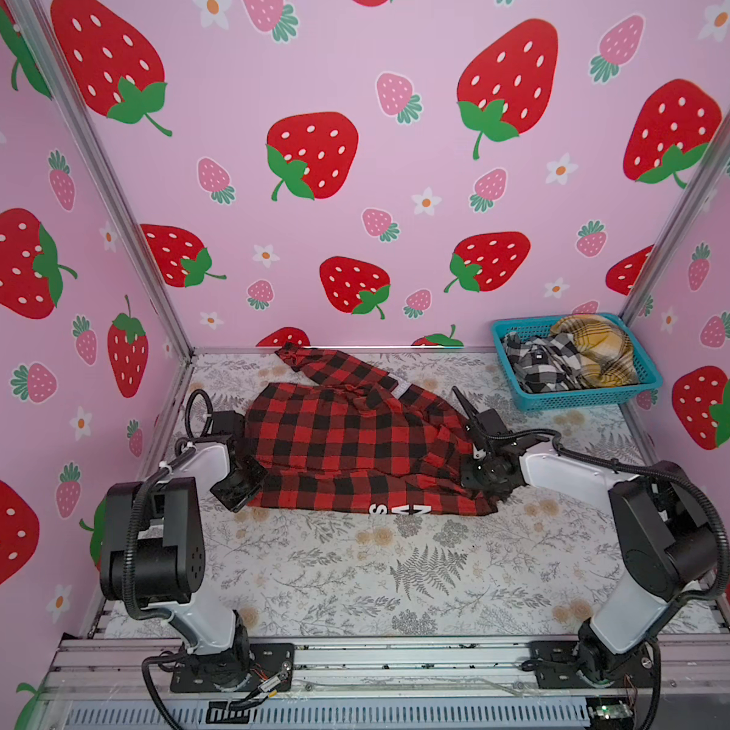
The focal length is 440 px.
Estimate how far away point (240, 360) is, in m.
1.218
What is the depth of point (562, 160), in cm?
88.8
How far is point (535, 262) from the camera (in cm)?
107.4
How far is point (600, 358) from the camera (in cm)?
109.4
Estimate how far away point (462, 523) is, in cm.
91.7
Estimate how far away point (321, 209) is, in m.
0.966
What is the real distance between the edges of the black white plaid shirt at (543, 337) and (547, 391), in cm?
16.3
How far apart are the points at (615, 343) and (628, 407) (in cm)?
19.8
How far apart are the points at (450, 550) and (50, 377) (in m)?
0.793
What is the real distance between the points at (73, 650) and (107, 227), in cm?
81.1
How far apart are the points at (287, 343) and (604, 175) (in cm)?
85.0
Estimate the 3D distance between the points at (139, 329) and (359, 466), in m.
0.615
